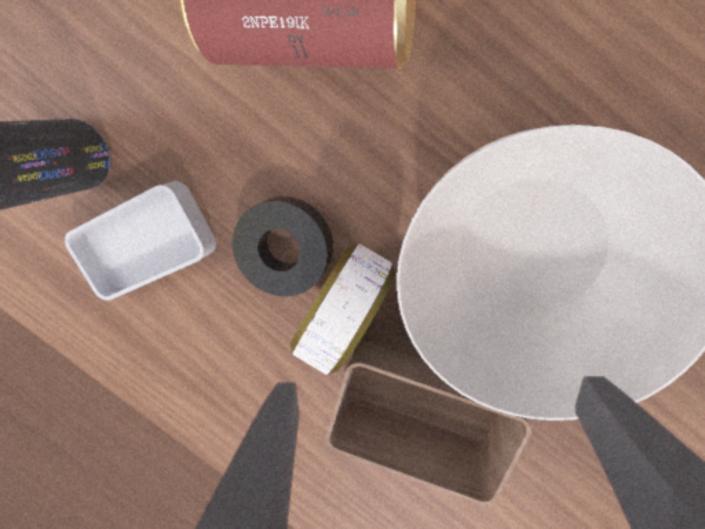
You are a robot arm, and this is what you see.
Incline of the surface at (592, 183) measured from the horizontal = 39 deg
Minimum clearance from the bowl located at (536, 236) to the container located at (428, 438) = 6 mm
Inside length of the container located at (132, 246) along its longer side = 105 mm
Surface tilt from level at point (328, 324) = 10 deg
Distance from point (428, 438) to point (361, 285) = 158 mm
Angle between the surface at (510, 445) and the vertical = 0 deg
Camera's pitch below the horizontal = 68 deg
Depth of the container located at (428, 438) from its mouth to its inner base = 61 mm
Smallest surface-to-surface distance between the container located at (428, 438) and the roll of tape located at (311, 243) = 50 mm
